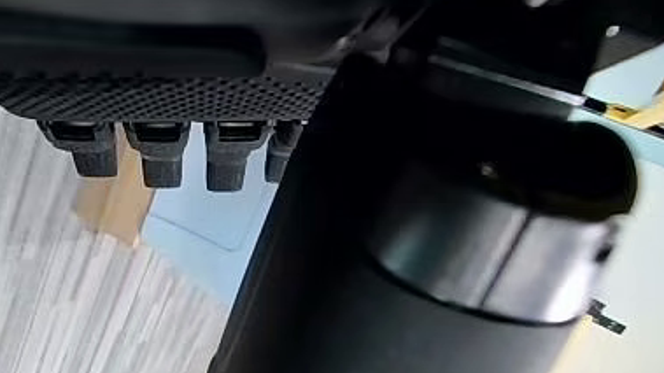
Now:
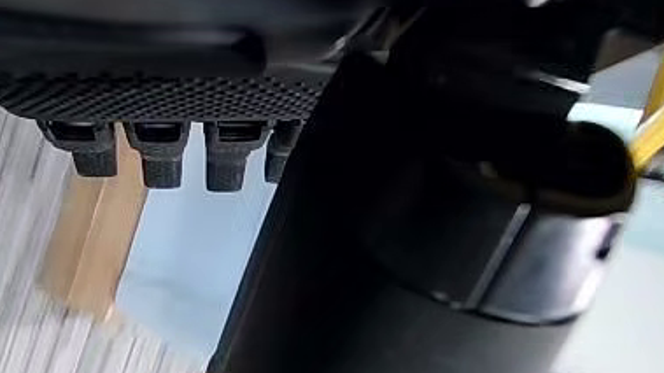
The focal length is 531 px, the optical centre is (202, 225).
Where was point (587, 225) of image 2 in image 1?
on the gripper
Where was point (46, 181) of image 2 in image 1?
hidden
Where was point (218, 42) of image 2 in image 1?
on the gripper
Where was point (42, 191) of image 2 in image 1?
hidden
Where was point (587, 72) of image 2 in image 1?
on the gripper
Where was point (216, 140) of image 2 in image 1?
on the gripper
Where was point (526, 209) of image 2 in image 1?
on the gripper
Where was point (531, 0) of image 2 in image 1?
on the gripper
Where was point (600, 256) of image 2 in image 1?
on the gripper
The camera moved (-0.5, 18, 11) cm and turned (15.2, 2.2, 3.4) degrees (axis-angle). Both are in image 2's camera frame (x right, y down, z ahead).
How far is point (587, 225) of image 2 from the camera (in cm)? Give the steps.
Same point in image 1: it moves with the camera, so can't triangulate
Depth ≈ 4.8 cm
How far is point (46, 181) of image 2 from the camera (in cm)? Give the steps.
Same point in image 1: hidden, so can't triangulate
Depth ≈ 97.0 cm
